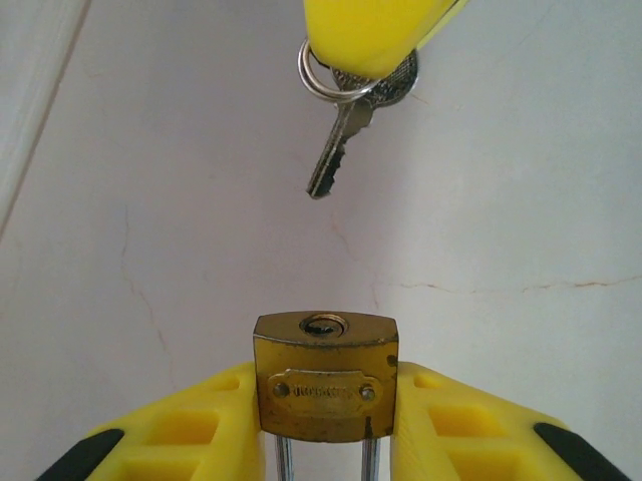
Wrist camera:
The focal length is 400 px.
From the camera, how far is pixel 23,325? 39.6 cm
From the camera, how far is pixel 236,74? 35.6 cm
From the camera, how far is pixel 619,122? 20.5 cm
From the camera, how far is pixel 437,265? 22.8 cm
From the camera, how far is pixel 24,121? 49.0 cm
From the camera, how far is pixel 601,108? 21.1 cm
